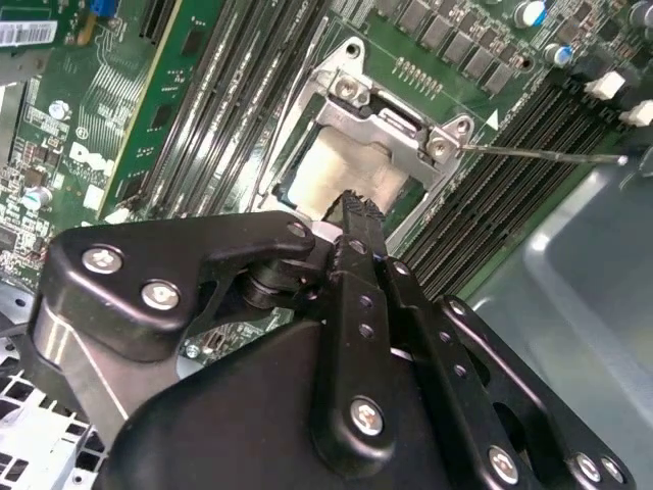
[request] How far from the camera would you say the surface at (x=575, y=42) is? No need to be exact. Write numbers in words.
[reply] Six inches
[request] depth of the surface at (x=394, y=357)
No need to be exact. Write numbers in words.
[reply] Four inches
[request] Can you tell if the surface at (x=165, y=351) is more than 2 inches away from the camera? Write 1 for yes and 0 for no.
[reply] 1
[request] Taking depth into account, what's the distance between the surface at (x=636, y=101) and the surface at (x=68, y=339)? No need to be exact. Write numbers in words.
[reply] Eight inches
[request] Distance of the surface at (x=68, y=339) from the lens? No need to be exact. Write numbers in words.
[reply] Three inches
